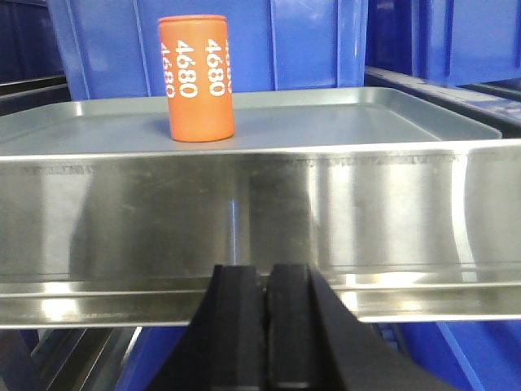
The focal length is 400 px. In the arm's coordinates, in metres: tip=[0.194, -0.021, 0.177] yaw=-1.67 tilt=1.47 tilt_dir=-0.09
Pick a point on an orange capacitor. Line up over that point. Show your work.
Orange capacitor: at (201, 79)
Where the gripper would land: (260, 282)
Gap right in the image ≈ -0.038 m
Gap up in the image ≈ 0.187 m
Image right, in the arm's axes = (cos(yaw), sin(yaw)) = (cos(-1.67), sin(-1.67)) = (-0.099, -0.995)
Image up, in the arm's axes = (-sin(yaw), cos(yaw)) = (0.995, -0.099)
Move = gap right × image right + gap up × image up = -0.038 × (-0.099, -0.995) + 0.187 × (0.995, -0.099) = (0.190, 0.019) m
New position = tip + move = (0.194, -0.021) + (0.190, 0.019) = (0.384, -0.002) m
Length of the move = √(0.190² + 0.019²) = 0.191 m
Lined up before the move (within 0.02 m)? 0.191 ≥ 0.02, so no
